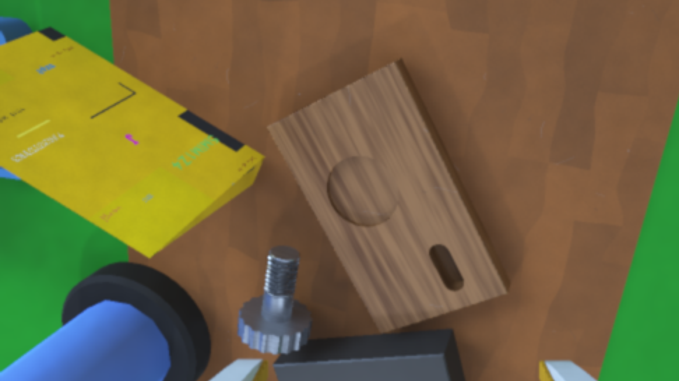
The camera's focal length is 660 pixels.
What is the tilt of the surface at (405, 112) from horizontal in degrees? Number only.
0
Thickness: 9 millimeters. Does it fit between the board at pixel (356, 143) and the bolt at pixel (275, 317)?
yes
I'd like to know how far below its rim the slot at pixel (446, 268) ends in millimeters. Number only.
11
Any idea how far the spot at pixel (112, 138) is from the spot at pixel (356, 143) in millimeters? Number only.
112
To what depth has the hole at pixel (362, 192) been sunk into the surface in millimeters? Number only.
3
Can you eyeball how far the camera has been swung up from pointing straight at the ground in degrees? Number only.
28
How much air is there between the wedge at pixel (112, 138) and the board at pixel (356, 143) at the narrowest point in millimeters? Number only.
16
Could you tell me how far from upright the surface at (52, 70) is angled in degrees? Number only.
11
